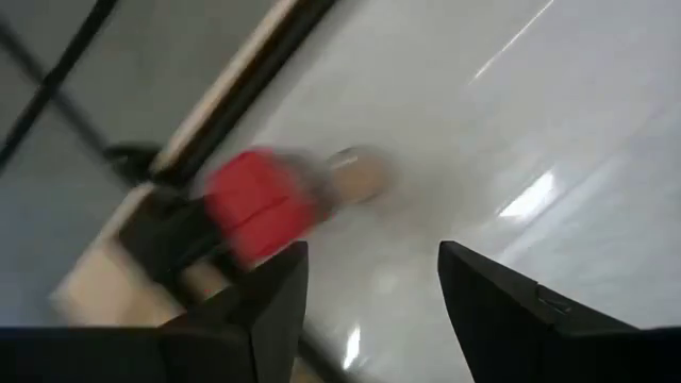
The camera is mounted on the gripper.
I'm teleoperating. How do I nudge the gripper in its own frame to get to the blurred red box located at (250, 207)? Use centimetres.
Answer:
6.9 cm left, 2.7 cm down, 10.6 cm forward.
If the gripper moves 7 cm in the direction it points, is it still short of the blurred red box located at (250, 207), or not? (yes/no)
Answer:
Yes
